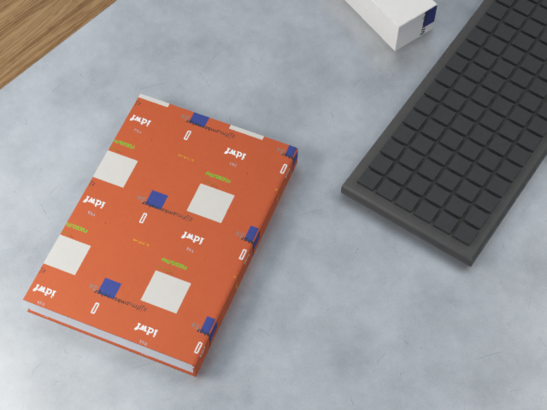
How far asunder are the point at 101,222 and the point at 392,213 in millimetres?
247

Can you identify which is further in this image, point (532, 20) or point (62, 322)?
point (532, 20)

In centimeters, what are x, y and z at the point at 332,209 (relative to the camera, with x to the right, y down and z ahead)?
(5.1, 0.4, 106.4)

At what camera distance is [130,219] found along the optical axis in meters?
1.030

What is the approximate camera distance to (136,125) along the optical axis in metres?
1.079

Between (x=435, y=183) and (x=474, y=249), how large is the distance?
0.234 feet

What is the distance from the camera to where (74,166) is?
1.083 meters

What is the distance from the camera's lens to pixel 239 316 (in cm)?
101.1

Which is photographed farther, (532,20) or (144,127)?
(532,20)

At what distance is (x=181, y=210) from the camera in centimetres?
103.5

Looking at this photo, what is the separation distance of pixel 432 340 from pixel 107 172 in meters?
0.310

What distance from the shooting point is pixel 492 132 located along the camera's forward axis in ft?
3.566

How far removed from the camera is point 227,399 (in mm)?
973

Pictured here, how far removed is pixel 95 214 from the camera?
1.032 meters

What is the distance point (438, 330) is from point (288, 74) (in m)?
0.287

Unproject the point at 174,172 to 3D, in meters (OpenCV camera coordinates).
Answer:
(-0.085, -0.027, 1.054)

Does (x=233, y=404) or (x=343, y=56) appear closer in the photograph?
(x=233, y=404)
